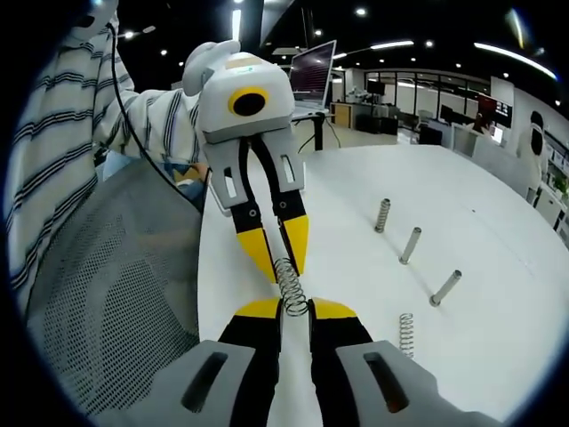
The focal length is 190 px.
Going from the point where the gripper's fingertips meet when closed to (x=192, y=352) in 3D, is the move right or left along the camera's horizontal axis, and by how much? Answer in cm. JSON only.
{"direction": "left", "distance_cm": 4.0}

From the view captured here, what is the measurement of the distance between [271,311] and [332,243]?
7.69 inches

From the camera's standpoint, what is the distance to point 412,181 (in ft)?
1.390

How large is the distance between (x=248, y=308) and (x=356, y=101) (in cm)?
563.7

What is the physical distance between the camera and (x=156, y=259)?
21.0 cm

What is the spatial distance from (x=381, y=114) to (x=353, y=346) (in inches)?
214.30

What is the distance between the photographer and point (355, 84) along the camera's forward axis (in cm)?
475.0

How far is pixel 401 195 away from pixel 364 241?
0.191 m

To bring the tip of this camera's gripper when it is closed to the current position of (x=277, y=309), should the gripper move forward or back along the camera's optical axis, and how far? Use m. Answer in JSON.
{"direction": "back", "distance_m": 0.032}

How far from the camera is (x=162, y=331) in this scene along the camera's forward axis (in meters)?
0.146

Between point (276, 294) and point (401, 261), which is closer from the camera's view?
point (276, 294)

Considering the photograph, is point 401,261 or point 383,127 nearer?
point 401,261

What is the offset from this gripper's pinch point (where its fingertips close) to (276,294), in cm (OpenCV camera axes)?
(-2.2, 3.0, 8.3)

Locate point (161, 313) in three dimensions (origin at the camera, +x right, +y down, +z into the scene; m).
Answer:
(-0.156, 0.115, 0.163)

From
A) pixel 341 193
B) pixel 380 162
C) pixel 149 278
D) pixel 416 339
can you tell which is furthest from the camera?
pixel 380 162

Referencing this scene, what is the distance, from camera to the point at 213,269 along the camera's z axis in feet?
0.790

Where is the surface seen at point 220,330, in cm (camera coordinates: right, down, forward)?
(-7.8, 12.4, 17.0)

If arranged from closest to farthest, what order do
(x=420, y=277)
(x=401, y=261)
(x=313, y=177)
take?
(x=420, y=277)
(x=401, y=261)
(x=313, y=177)

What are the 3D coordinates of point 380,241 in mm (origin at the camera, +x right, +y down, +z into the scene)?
(137, 37, 266)

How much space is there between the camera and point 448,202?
1.117 ft

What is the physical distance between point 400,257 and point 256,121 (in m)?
0.250

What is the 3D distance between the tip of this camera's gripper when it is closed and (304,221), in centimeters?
6.3

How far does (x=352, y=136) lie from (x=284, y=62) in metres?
3.606

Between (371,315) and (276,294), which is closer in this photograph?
(371,315)

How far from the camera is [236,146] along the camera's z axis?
14.8 cm

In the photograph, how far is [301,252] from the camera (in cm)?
14.7

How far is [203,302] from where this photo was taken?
19.9 centimetres
